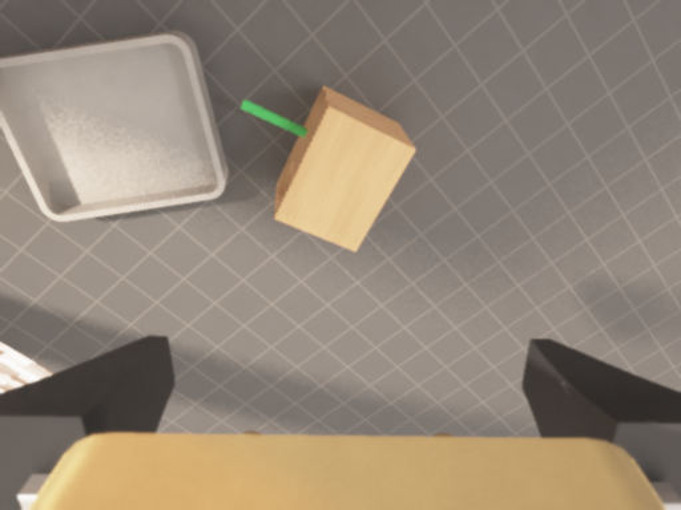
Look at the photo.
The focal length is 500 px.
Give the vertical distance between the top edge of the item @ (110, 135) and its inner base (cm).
1.4
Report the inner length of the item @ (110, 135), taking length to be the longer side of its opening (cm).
10.3
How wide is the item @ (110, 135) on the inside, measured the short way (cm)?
8.5
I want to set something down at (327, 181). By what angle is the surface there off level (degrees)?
0
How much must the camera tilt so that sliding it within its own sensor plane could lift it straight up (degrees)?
59
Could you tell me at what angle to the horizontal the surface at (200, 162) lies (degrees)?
0
